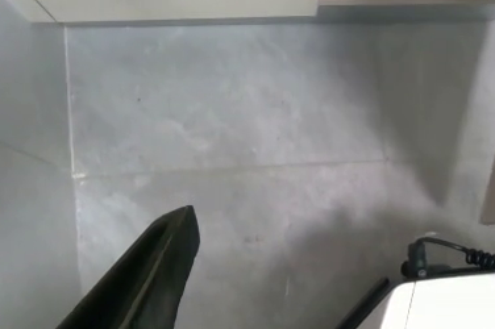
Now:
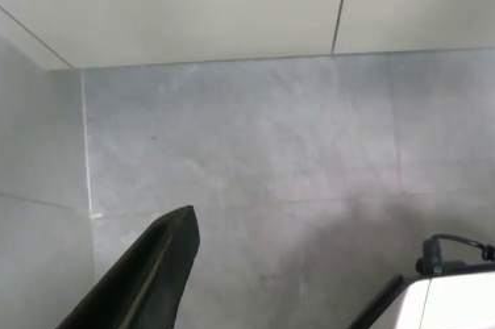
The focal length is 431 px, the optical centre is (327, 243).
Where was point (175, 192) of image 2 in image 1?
[159, 154]
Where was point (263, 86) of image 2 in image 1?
[249, 51]
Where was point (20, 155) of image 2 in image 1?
[2, 102]
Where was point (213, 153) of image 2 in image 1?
[199, 116]
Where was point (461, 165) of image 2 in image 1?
[443, 133]
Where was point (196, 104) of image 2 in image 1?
[182, 67]
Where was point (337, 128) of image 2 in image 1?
[322, 94]
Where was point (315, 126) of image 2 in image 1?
[300, 92]
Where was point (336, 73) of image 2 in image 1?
[321, 40]
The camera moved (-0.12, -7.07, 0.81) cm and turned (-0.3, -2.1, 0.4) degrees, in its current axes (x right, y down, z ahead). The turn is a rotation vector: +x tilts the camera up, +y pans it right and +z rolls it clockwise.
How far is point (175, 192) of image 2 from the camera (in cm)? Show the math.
Match in image 1: (159, 154)
Lens distortion: small
With the camera's turn undone = (159, 154) rotated by (0.3, 2.1, -0.4) degrees = (176, 154)
Disparity in y = 154 - 192 = -38 px
Pixels from centre = 154 - 243 = -89 px
Depth = (focal length * move down - pixels from centre * move ahead) / disparity = (431 * (-7.07) - (-89) * 0.81) / (-38) = (-3047.17 - (-72.09)) / (-38) = -2975.08 / (-38) = 78.3 cm
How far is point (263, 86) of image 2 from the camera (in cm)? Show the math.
Match in image 1: (249, 51)
Lens distortion: small
With the camera's turn undone = (249, 51) rotated by (0.3, 2.1, -0.4) degrees = (264, 50)
Disparity in y = 50 - 86 = -36 px
Pixels from centre = 50 - 243 = -193 px
Depth = (focal length * move down - pixels from centre * move ahead) / disparity = (431 * (-7.07) - (-193) * 0.81) / (-36) = (-3047.17 - (-156.33)) / (-36) = -2890.84 / (-36) = 80.3 cm
